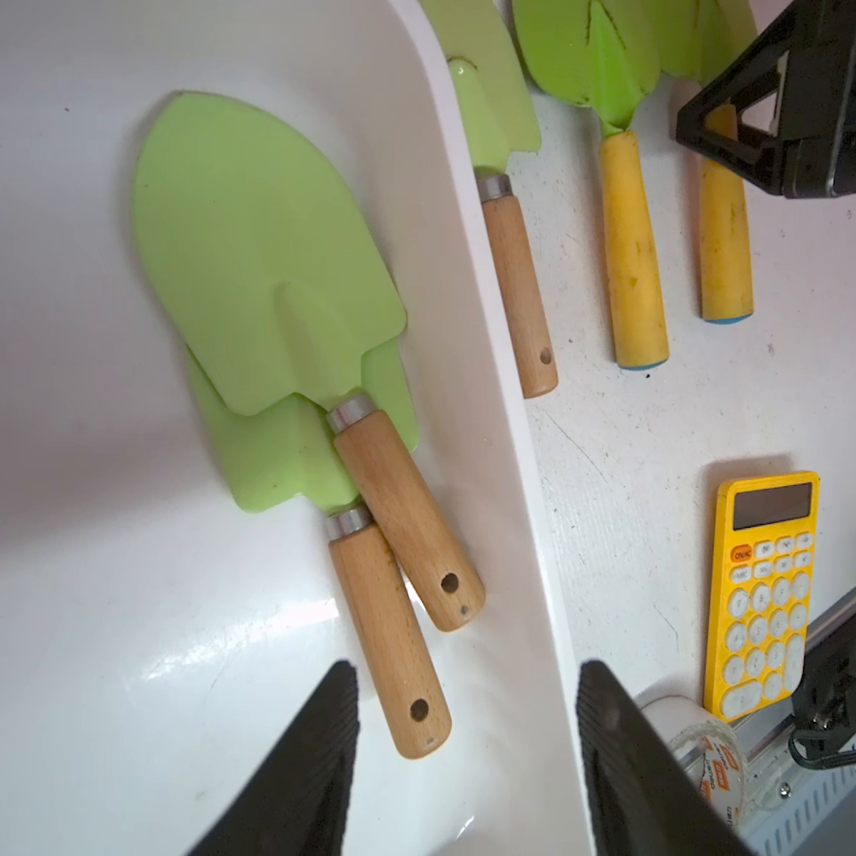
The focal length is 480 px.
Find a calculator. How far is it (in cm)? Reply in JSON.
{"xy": [765, 509], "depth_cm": 27.7}
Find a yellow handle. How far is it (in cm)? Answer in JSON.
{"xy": [632, 260], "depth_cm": 22.0}
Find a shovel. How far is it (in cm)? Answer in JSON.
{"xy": [589, 46], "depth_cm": 21.0}
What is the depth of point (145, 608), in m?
0.161
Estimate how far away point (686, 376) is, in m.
0.269
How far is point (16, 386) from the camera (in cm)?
14.3
